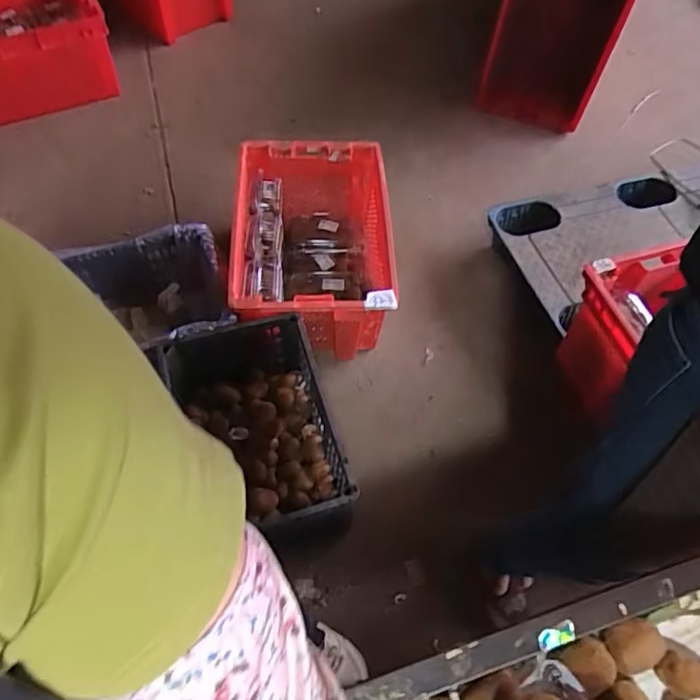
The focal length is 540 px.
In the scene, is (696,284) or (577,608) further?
(696,284)

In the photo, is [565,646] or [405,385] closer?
[565,646]

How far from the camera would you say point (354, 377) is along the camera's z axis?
161.0 centimetres

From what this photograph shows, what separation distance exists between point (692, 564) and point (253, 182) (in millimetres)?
1523

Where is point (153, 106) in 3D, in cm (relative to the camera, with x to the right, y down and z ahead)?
(-79.6, -98.8, 220.0)

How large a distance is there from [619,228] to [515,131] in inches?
32.55

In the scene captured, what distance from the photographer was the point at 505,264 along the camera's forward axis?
69.67 inches

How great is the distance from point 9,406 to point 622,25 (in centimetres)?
247.5

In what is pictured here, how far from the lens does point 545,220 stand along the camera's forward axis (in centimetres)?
177.3

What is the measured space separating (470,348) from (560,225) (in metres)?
0.515

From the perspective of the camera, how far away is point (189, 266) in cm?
150.9

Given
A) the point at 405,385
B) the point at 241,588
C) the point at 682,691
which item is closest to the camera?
the point at 241,588

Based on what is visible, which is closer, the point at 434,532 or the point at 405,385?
the point at 434,532

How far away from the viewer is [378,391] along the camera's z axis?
1.596m

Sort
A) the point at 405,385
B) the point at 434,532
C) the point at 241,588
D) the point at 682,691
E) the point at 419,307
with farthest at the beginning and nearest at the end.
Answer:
the point at 419,307 → the point at 405,385 → the point at 434,532 → the point at 682,691 → the point at 241,588

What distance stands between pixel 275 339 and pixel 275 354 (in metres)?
0.066

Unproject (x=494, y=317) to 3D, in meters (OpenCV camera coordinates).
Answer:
(0.447, -0.099, 1.674)

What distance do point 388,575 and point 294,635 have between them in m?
1.129

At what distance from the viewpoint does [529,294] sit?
1.689 metres

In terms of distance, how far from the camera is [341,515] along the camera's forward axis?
1.278 meters

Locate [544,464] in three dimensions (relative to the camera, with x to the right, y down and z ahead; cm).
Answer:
(46.3, 27.3, 129.4)

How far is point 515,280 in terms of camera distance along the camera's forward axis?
1738 mm

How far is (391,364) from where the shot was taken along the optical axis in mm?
1635
